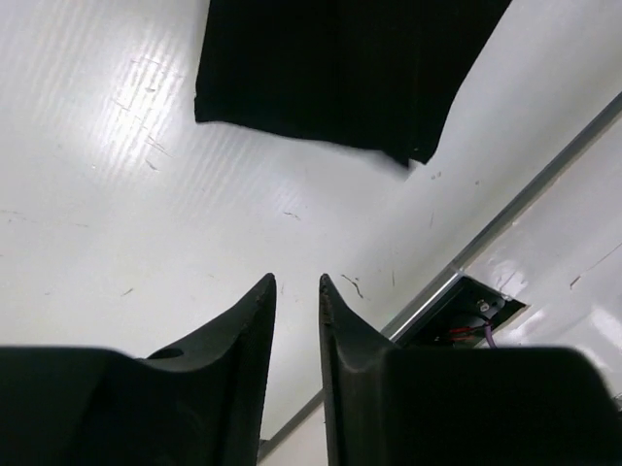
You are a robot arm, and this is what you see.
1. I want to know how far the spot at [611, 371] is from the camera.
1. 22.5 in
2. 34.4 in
1
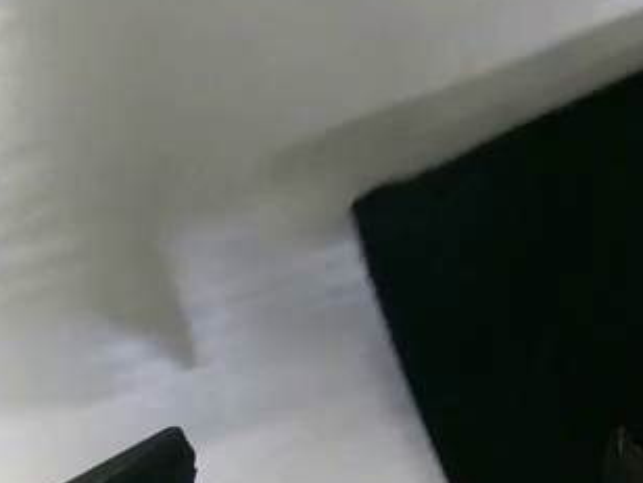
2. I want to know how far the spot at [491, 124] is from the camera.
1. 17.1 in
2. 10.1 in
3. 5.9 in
3
